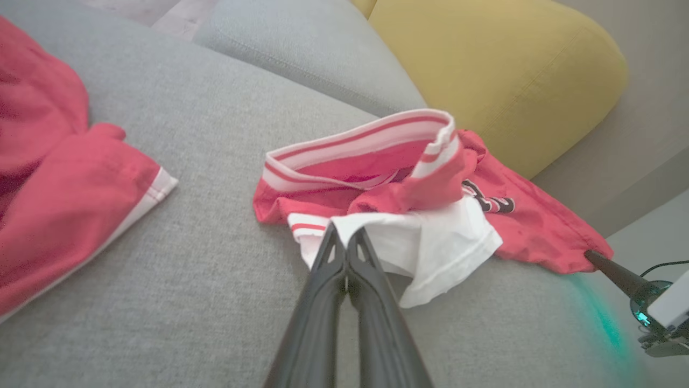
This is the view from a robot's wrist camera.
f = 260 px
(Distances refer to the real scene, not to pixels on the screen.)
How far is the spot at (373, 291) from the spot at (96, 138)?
They're about 0.147 meters apart.
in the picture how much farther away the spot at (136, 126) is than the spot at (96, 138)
It's 0.047 meters farther away.
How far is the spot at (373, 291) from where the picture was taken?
Roughly 0.073 meters.
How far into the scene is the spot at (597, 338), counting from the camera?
The depth is 0.263 meters.
